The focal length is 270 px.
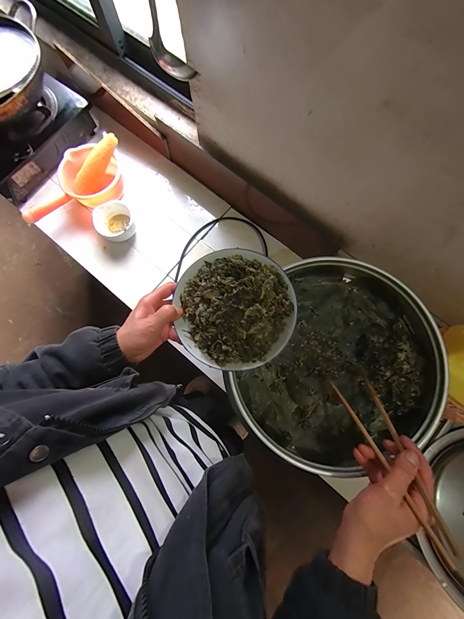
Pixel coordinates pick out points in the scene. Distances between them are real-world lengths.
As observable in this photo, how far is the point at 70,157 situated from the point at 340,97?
0.728 meters

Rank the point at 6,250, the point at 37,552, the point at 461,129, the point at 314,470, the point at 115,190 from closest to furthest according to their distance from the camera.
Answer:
the point at 37,552, the point at 461,129, the point at 314,470, the point at 115,190, the point at 6,250

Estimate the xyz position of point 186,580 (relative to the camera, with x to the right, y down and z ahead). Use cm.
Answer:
(-3.4, 20.0, 19.7)

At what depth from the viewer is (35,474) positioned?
0.199 meters

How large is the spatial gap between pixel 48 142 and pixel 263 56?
68.1 centimetres

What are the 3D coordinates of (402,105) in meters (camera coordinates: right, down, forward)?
(0.220, -0.263, 0.344)

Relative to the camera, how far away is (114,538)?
207 mm

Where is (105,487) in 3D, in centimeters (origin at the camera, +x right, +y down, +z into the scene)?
(-10.4, 14.7, 22.1)

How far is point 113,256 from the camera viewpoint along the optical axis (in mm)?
803

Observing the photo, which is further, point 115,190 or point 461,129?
point 115,190

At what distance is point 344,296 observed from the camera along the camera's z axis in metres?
0.510

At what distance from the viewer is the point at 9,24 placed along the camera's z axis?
671 mm

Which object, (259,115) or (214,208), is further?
(214,208)

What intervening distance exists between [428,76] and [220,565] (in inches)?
21.55

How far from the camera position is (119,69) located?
78.0 centimetres

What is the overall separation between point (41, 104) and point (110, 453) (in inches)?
37.80

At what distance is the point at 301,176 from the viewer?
563 millimetres

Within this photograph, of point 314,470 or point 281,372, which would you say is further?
point 281,372

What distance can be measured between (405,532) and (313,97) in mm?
589

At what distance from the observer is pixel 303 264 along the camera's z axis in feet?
1.511

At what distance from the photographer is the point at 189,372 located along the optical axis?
4.450 ft

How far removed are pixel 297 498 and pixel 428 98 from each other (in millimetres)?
1260

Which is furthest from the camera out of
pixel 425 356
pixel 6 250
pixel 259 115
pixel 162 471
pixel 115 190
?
pixel 6 250
